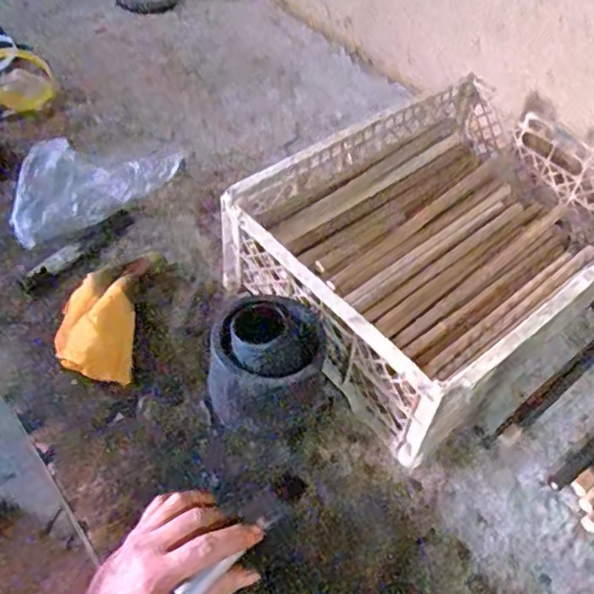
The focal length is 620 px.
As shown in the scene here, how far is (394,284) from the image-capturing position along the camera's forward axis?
652 mm

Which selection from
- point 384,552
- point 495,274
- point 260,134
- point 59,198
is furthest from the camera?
point 260,134

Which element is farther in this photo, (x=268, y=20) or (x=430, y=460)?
(x=268, y=20)

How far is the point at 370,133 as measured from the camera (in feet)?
2.378

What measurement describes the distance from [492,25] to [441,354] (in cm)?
53.9

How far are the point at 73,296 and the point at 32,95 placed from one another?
411 mm

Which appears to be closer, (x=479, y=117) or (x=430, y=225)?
(x=430, y=225)

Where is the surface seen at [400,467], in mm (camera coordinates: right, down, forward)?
(100, 164, 592)

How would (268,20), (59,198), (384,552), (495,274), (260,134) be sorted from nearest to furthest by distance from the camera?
(384,552) → (495,274) → (59,198) → (260,134) → (268,20)

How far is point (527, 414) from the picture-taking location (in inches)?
24.93

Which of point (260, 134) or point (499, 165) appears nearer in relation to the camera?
point (499, 165)

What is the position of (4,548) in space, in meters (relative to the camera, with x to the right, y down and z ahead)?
(-0.296, 0.255, 0.649)

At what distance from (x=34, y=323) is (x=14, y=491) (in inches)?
6.77

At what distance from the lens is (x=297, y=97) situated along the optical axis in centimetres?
102.0

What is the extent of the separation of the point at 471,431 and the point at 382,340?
162 mm

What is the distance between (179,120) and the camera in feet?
3.203

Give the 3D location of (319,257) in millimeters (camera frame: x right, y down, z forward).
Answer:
(24, -42, 659)

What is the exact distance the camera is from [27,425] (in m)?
0.603

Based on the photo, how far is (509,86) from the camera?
0.866 meters

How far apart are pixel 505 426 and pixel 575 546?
12.5 centimetres

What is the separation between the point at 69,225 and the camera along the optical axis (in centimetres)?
76.7

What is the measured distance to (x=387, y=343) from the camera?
0.531 m

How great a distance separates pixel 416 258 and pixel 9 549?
0.519m
